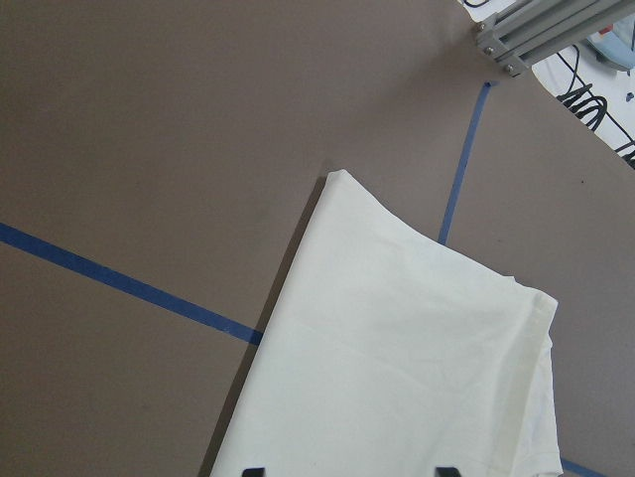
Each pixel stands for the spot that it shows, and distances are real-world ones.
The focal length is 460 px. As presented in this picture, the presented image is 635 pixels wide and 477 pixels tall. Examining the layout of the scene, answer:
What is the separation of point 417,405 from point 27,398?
29.3 cm

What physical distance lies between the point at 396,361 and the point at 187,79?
0.283 metres

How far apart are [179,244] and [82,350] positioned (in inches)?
3.50

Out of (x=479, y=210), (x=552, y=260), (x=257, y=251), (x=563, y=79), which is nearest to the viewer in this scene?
(x=257, y=251)

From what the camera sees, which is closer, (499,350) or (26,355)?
(26,355)

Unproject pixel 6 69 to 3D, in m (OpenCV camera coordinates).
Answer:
(-0.194, -0.107, 0.285)

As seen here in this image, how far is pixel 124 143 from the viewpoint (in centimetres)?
31.3

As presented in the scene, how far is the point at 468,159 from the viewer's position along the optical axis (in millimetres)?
475

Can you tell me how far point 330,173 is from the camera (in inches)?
15.40

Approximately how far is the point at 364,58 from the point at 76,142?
259 mm

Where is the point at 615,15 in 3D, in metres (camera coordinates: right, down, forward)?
(0.270, -0.205, 0.415)

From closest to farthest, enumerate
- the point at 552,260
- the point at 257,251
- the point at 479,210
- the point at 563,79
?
the point at 257,251 → the point at 479,210 → the point at 552,260 → the point at 563,79

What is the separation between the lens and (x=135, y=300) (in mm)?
303

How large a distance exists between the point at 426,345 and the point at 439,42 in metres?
0.306

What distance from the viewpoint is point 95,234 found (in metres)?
0.297

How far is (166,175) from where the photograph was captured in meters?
0.324

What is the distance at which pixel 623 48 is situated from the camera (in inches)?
30.27

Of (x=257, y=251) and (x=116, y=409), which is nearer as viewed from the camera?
(x=116, y=409)

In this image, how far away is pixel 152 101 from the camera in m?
0.327

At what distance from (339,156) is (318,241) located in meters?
0.079

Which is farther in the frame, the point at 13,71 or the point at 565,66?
the point at 565,66

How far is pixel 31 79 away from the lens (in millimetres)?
291

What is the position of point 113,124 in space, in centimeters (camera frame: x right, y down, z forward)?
(-13.8, -7.9, 31.2)
